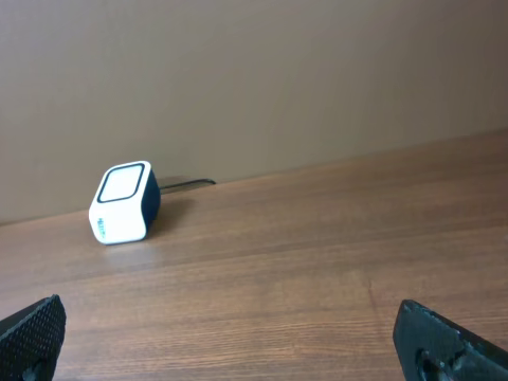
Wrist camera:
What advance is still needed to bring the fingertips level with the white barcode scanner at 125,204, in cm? 38.2
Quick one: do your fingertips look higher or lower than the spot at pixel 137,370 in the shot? higher
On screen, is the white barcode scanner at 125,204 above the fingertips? yes
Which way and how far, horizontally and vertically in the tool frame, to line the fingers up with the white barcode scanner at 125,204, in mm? left by 158, down by 162
